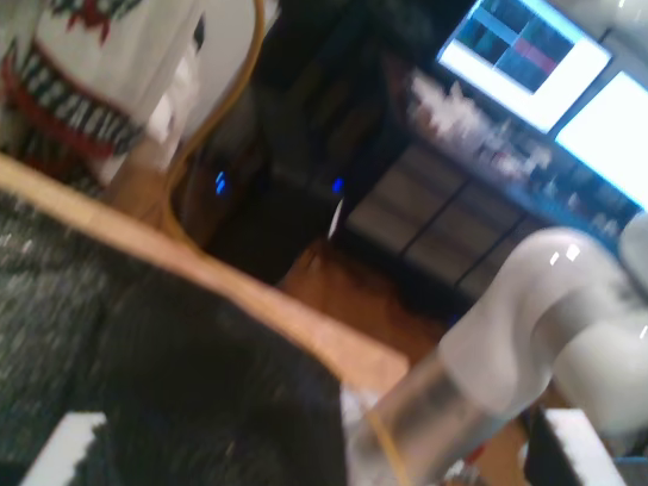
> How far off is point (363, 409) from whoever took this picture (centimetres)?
79.5 centimetres
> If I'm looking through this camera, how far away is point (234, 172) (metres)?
2.037 metres
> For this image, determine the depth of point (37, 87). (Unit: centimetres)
111.4 centimetres
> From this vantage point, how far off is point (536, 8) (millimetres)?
2041 millimetres
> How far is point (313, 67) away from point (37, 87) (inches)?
52.3 inches
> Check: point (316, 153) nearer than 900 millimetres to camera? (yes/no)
no
